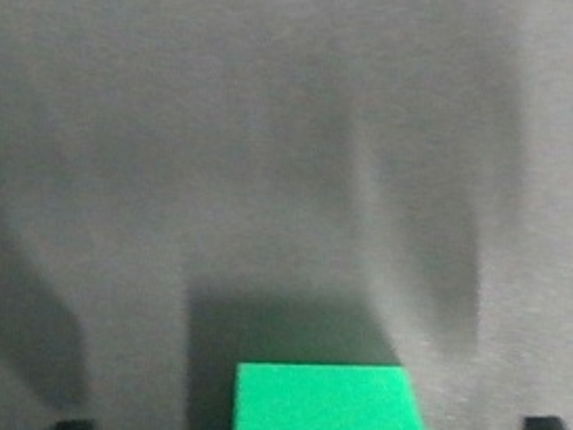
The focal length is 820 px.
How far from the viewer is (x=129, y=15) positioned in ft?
0.50

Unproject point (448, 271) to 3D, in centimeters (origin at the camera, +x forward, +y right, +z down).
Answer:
(16.9, 3.4, 1.2)

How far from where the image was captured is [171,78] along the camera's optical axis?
0.510 feet

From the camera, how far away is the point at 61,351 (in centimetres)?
17.2

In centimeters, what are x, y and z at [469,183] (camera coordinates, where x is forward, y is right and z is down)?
(16.4, 3.7, -0.6)

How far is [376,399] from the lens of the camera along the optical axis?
0.523 feet

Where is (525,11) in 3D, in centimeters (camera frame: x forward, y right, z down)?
(15.3, 4.7, -4.0)

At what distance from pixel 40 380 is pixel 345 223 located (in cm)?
7.0

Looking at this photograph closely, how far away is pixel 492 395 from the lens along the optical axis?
17.9 cm

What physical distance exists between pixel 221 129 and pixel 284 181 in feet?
0.05

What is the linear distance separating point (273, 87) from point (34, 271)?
6.0 cm

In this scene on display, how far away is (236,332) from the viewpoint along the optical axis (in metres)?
0.17

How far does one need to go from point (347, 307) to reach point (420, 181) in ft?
0.10

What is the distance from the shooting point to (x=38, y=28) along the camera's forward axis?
15.2cm

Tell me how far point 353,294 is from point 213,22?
0.204ft

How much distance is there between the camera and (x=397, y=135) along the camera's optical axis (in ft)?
0.53

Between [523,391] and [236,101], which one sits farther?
[523,391]

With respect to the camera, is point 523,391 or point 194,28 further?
point 523,391

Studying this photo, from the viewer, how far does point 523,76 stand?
15.7cm

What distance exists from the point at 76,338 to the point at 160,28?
0.07 m
